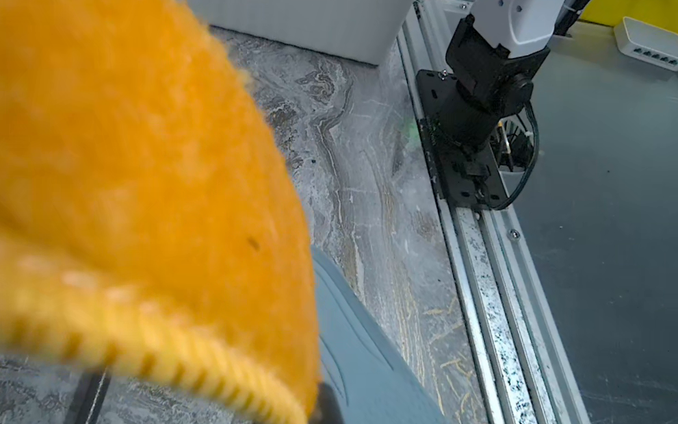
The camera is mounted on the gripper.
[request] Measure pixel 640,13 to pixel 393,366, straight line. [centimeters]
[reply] Around 75.8 cm
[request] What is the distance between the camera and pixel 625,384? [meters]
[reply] Around 0.453 m
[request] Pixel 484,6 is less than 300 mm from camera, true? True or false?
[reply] False
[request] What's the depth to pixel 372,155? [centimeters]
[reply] Around 51.9 cm
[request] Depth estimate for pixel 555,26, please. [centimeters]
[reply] Around 42.1 cm
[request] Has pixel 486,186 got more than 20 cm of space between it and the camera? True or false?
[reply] True
